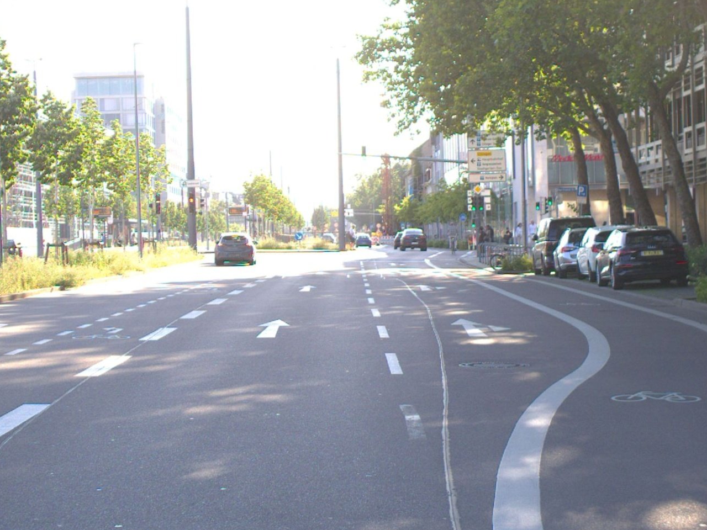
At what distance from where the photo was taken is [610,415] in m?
15.8

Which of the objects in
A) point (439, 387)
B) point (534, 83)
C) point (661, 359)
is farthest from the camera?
point (534, 83)

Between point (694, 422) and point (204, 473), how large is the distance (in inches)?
188

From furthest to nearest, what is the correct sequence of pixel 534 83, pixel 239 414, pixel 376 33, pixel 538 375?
pixel 376 33
pixel 534 83
pixel 538 375
pixel 239 414

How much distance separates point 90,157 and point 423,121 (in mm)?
25021

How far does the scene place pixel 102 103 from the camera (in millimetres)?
66491

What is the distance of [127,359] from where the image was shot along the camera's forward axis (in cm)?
2217

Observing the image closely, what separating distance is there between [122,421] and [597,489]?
5.16 m

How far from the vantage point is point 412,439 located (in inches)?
550

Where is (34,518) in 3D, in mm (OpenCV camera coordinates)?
(-1734, 1367, 10250)

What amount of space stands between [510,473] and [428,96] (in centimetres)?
6550

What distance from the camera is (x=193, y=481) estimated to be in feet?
38.5

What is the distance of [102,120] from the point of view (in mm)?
66141

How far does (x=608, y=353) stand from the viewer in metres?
23.0

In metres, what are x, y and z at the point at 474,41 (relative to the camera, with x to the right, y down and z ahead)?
(3.72, -6.81, 58.22)

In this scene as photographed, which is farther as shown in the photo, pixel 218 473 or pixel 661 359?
pixel 661 359

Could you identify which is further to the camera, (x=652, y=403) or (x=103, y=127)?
(x=103, y=127)

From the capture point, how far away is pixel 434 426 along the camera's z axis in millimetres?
14870

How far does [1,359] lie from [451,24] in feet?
143

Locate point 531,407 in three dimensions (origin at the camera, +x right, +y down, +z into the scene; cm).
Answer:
(154, 123, 1647)

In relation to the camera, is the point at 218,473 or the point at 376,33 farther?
the point at 376,33

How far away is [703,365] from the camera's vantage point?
20947 millimetres

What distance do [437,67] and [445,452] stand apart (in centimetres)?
5468
